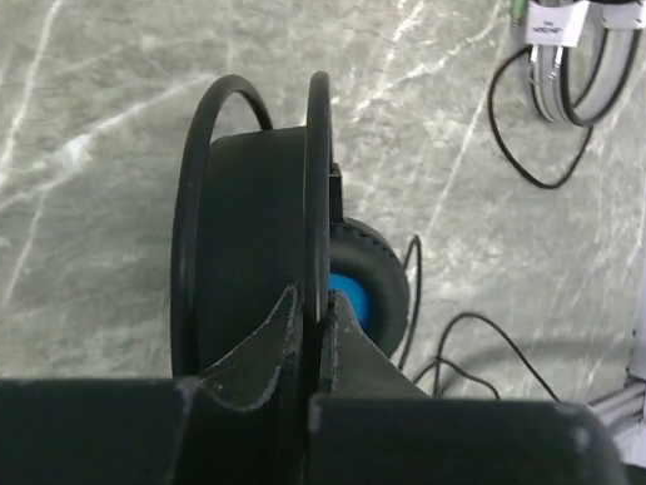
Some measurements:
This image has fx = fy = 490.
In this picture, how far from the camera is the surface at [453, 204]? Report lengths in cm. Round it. 41cm
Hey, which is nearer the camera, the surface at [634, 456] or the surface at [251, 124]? the surface at [251, 124]
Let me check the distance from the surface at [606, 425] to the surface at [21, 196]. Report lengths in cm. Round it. 75cm
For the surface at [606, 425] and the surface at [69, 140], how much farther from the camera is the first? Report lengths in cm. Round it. 43cm
